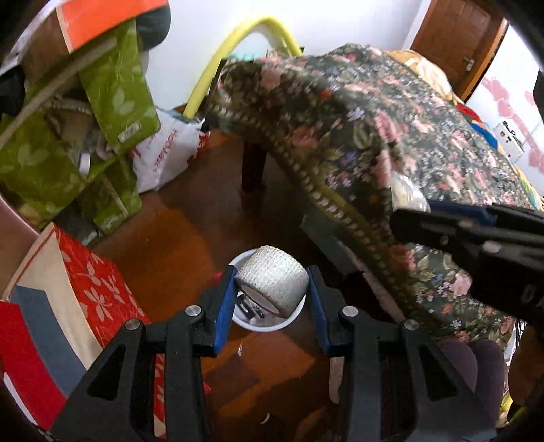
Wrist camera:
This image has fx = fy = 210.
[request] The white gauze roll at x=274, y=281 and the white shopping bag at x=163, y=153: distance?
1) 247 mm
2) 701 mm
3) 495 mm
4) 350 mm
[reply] 2)
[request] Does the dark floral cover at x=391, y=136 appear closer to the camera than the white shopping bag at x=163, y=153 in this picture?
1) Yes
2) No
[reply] 1)
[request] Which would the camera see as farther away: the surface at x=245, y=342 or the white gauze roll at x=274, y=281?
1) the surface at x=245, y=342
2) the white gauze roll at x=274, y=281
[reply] 1)
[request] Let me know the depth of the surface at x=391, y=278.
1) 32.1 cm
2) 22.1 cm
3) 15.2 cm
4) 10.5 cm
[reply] 1)
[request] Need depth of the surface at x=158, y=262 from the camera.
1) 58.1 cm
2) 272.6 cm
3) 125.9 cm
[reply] 1)
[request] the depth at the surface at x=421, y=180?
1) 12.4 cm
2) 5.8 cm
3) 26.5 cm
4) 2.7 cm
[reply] 3)
